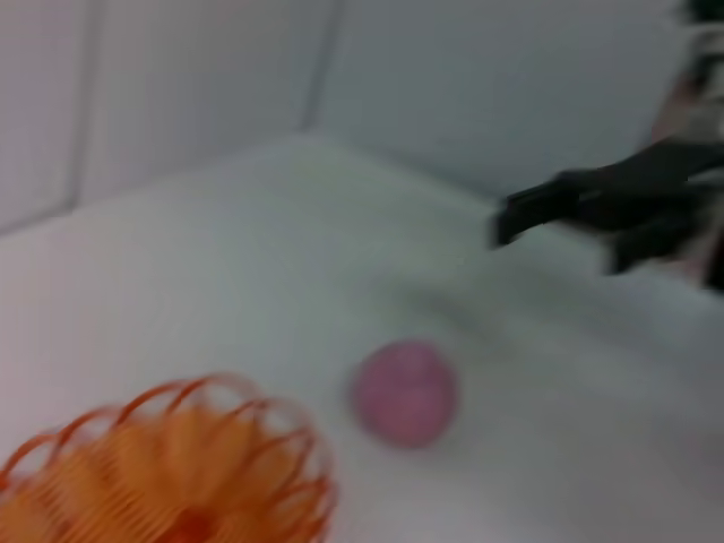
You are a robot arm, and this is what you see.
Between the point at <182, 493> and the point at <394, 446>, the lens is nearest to the point at <182, 493>.
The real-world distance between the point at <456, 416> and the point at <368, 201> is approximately 0.337 m.
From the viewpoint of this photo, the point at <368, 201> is 0.731 m away.
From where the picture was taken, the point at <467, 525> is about 0.365 m away.
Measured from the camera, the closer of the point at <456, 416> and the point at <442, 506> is the point at <442, 506>.
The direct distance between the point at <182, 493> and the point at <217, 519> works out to 0.020 m.
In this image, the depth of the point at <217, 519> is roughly 0.318 m.
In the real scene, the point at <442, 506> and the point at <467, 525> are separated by 0.016 m, point to point.
